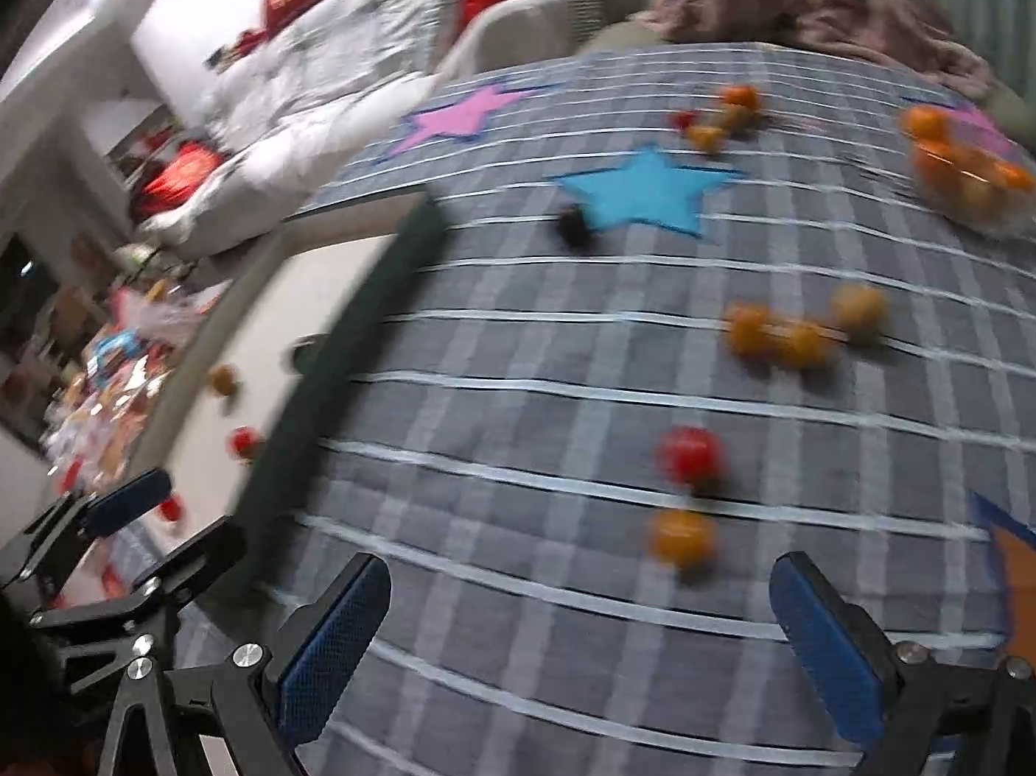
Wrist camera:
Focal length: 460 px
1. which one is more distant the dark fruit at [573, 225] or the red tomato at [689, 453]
The dark fruit
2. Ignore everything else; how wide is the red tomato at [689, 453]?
20 mm
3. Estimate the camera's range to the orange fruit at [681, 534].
142 mm
